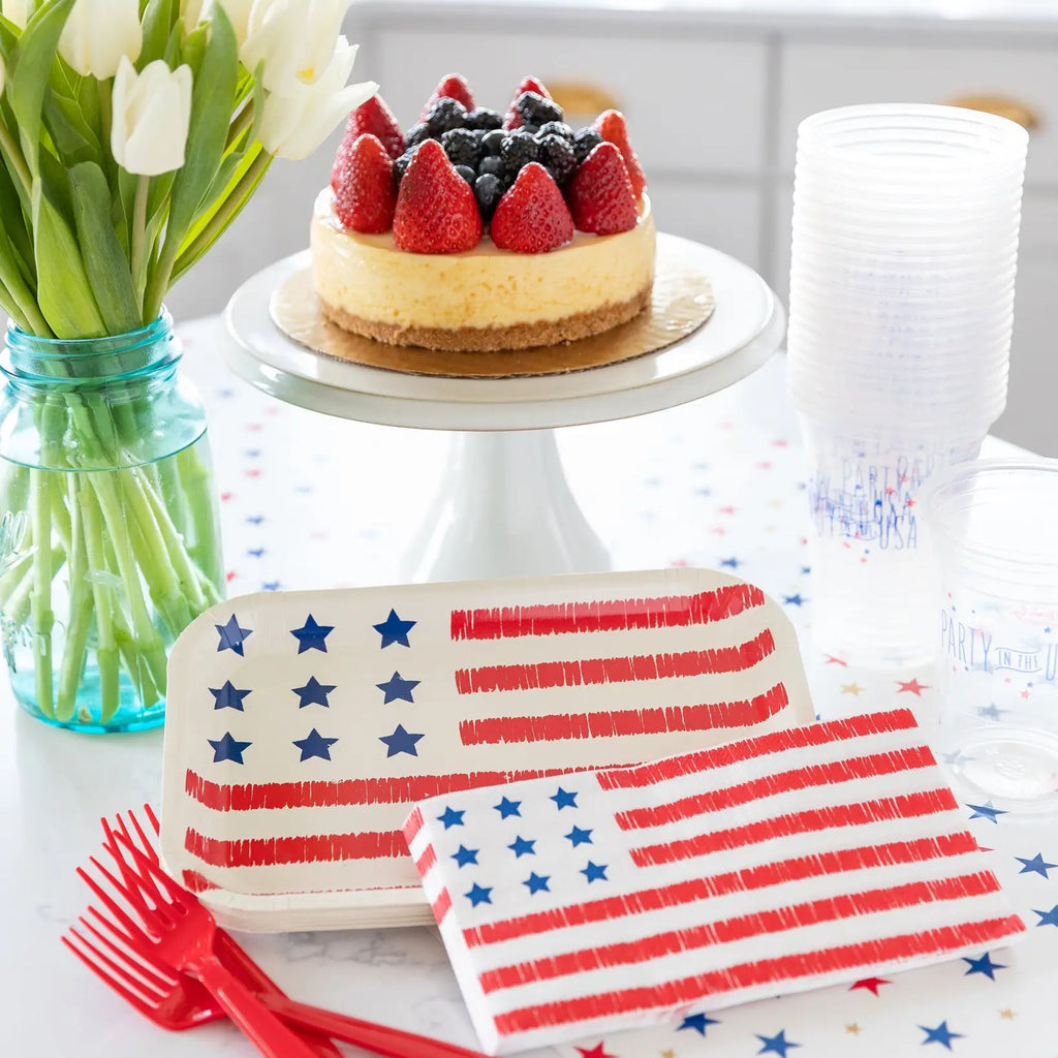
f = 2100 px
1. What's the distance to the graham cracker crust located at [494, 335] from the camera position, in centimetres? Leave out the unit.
95.0
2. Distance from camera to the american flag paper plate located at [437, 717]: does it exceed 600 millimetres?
Yep
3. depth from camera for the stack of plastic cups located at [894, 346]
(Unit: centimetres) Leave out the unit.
88.6
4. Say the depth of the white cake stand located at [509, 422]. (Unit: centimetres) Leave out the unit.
88.1
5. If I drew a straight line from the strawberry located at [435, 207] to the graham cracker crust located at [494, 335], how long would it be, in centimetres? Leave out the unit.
6.4
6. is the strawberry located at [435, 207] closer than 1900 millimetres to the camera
Yep
